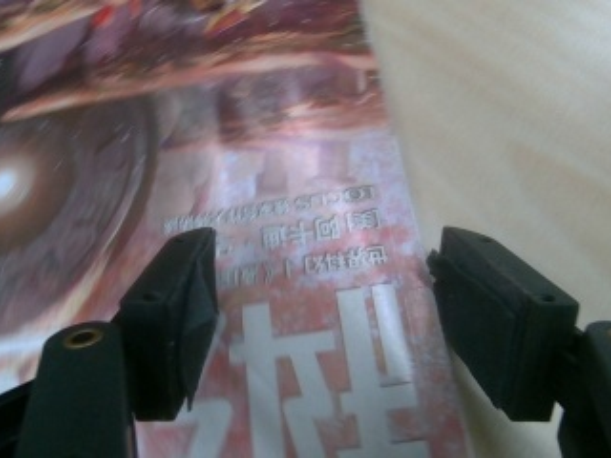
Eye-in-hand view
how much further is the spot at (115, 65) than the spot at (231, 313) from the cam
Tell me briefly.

The spot at (115, 65) sits 1.9 in further back.

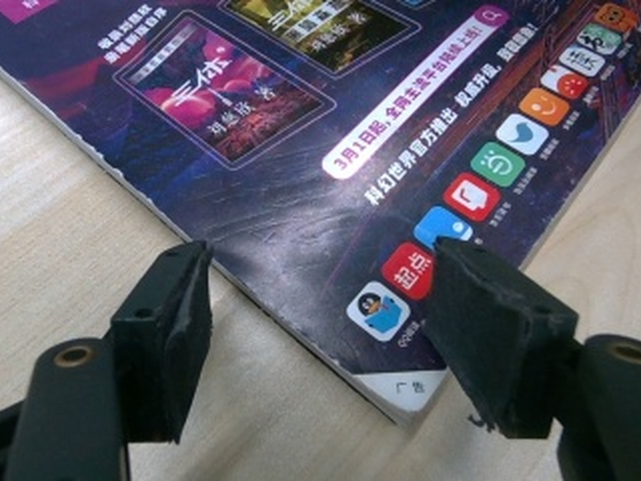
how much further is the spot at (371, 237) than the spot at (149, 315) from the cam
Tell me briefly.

The spot at (371, 237) sits 1.5 in further back.

